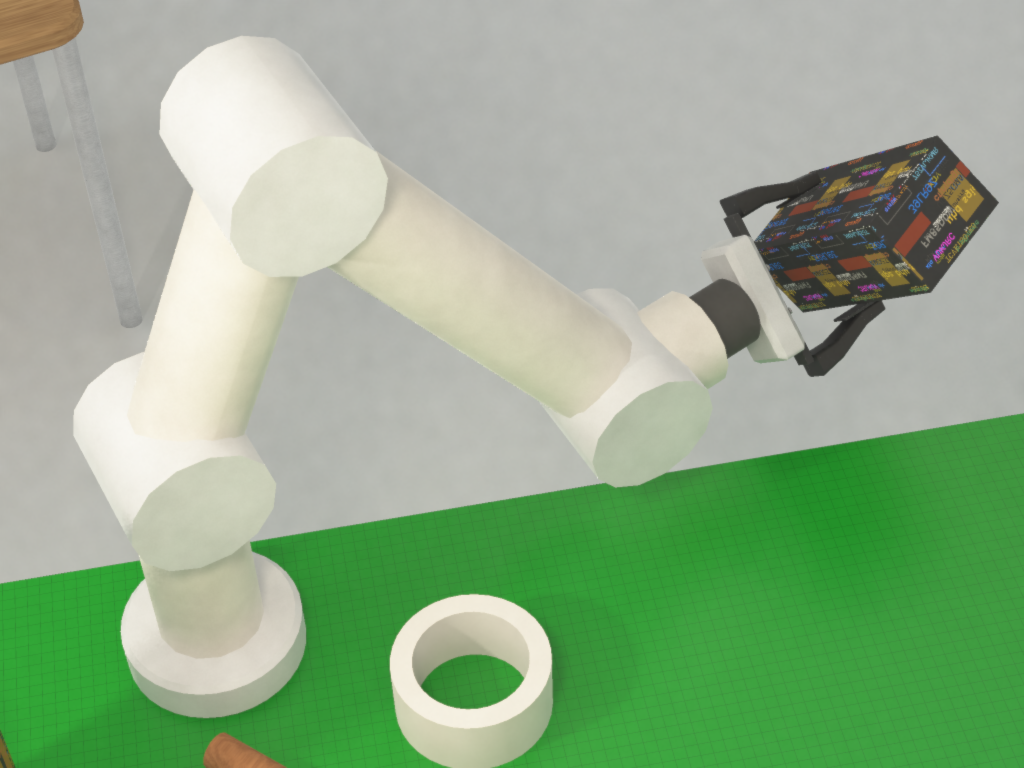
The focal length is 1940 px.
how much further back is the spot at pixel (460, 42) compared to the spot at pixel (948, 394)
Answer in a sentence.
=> From the camera, the spot at pixel (460, 42) is more distant than the spot at pixel (948, 394) by 0.50 m.
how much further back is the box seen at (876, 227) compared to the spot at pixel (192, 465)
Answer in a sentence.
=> From the camera, the box seen at (876, 227) is more distant than the spot at pixel (192, 465) by 0.17 m.
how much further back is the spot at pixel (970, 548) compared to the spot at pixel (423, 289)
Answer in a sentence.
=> From the camera, the spot at pixel (970, 548) is more distant than the spot at pixel (423, 289) by 0.23 m.
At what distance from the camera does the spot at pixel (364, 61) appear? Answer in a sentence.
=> In this image, the depth of the spot at pixel (364, 61) is roughly 2.75 m.
